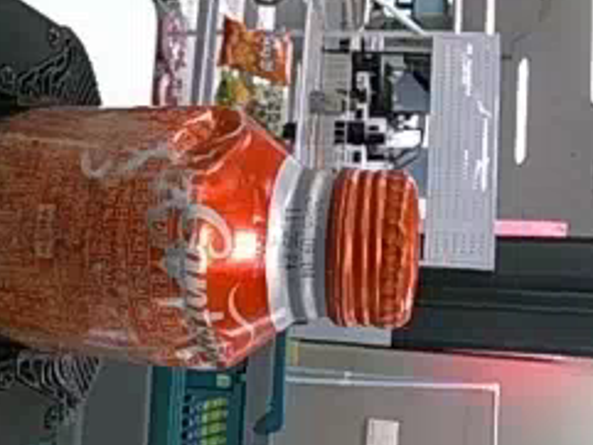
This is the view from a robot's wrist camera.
camera depth of the surface at (547, 57)	546 cm.
the surface at (461, 342) depth estimate	154 cm.
larger camera distance the surface at (274, 52) or the surface at (326, 401)	The surface at (326, 401).
farther of the surface at (476, 392) and the surface at (274, 389)	The surface at (476, 392).
distance from the surface at (461, 342) to the surface at (547, 57)	489 cm.
viewer distance to the surface at (591, 35)	445 cm.
